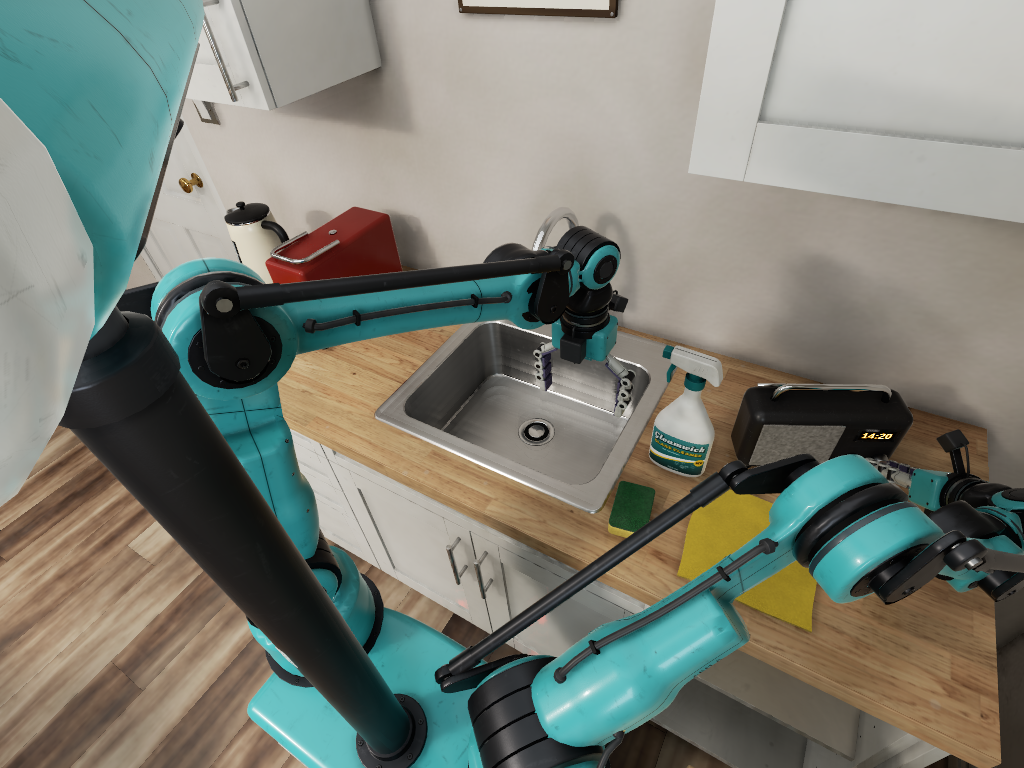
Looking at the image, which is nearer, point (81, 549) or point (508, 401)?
point (508, 401)

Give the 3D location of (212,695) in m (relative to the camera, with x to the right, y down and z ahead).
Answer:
(-0.912, 0.949, 1.631)

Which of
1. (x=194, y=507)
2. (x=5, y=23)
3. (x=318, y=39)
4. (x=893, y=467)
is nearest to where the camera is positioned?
(x=5, y=23)

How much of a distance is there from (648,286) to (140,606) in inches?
78.11

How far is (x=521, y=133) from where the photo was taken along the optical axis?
3.768 feet

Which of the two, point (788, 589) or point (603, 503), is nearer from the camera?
point (788, 589)

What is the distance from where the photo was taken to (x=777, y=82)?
0.593m

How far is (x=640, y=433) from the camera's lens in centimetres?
108.2

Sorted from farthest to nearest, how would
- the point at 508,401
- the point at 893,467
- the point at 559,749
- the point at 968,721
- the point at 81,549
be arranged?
the point at 81,549 > the point at 508,401 > the point at 893,467 > the point at 968,721 > the point at 559,749

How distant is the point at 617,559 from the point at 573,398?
913 millimetres

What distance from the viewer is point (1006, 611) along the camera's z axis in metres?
1.287

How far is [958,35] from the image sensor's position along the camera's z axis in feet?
1.639

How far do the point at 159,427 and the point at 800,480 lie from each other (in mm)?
457

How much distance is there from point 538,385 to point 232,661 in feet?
4.349

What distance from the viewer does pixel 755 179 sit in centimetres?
66.0

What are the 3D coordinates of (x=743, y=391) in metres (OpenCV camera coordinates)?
(0.498, 0.016, 1.152)

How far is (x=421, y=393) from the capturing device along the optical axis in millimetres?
1246

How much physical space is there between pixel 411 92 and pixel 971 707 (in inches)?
57.97

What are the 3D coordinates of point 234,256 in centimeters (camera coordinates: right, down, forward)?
(-111.6, -51.3, 215.3)

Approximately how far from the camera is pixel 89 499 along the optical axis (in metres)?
2.206

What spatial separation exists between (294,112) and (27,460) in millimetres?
1655

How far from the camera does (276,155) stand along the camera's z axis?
1605 millimetres

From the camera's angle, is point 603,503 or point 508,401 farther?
point 508,401
